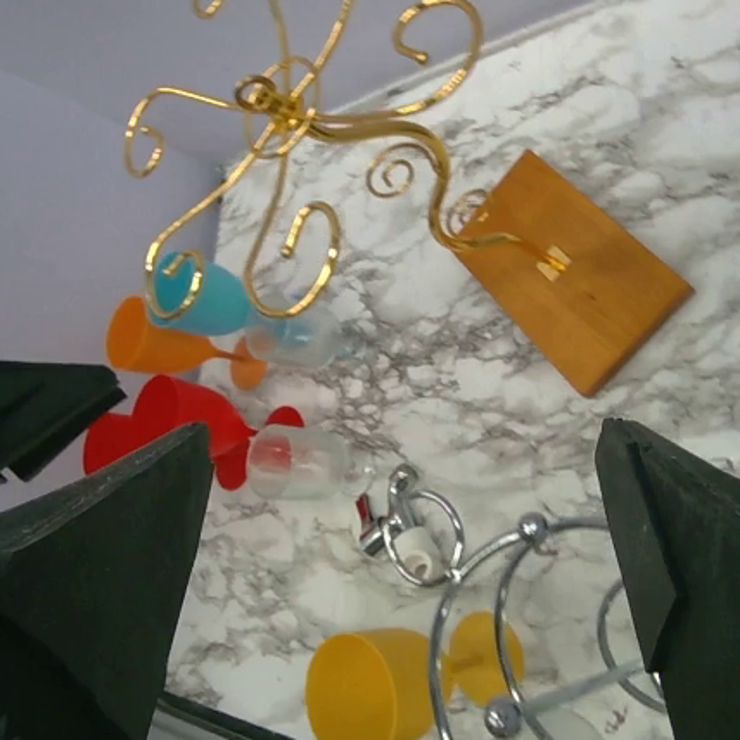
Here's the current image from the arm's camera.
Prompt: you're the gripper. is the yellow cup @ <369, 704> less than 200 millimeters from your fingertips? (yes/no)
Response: no

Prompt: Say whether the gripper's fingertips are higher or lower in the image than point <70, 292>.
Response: lower

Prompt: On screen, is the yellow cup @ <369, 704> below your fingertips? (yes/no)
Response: yes

